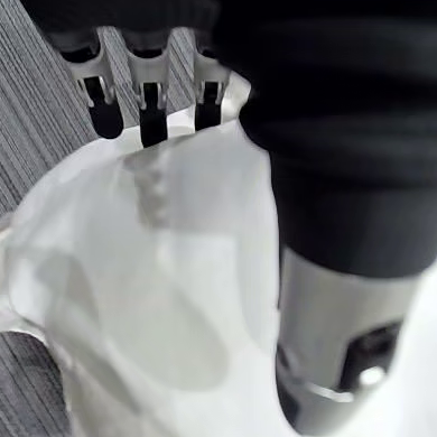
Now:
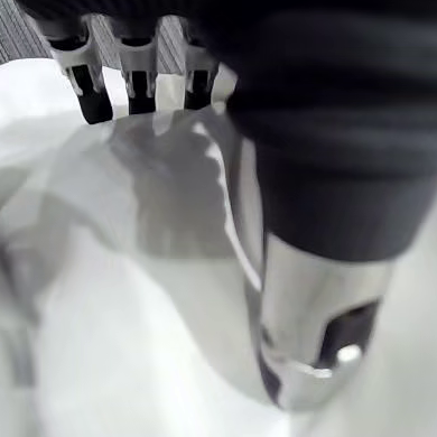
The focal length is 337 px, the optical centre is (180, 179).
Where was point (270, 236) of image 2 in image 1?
on the gripper
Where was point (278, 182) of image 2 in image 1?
on the gripper
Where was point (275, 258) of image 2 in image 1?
on the gripper
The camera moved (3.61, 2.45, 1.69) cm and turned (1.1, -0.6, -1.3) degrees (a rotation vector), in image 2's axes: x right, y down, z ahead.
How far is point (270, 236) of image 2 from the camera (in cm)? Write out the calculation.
Same point in image 1: it moves with the camera, so can't triangulate
Estimated depth ~ 6.7 cm
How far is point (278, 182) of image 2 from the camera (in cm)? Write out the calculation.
Same point in image 1: it moves with the camera, so can't triangulate
Estimated depth ~ 6.1 cm
